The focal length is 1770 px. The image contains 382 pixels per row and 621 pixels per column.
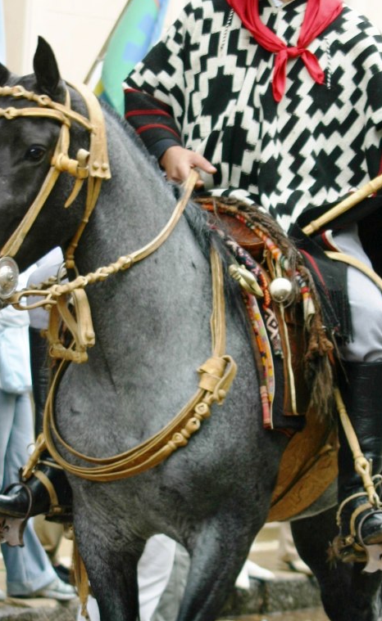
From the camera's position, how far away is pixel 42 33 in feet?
37.3

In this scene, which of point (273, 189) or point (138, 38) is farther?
point (138, 38)

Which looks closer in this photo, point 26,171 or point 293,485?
point 26,171

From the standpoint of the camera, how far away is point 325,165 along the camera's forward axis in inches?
231

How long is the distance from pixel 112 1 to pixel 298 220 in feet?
20.6

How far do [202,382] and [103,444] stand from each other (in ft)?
1.13

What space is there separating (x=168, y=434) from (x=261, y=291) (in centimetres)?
60

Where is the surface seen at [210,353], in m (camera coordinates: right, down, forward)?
(0.06, 0.13, 5.19)

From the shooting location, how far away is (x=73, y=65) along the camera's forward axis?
38.0ft

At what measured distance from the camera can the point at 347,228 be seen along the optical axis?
19.7ft

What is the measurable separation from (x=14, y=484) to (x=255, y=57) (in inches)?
63.8

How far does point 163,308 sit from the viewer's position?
5.18m

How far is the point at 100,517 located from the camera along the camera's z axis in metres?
5.34

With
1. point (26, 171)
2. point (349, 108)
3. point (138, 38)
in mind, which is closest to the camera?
point (26, 171)

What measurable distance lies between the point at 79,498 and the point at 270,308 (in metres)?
0.82

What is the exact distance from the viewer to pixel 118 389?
5.17m

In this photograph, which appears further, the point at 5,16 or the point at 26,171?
the point at 5,16

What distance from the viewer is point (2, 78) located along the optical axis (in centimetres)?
507

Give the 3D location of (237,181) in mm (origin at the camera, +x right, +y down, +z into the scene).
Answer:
(156, -436, 5964)

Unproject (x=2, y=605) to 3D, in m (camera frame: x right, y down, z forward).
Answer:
(-0.99, 1.56, 9.26)

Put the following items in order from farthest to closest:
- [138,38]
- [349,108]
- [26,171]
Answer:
1. [138,38]
2. [349,108]
3. [26,171]

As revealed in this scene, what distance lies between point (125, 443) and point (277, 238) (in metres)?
0.88

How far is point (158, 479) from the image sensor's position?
5.11 m
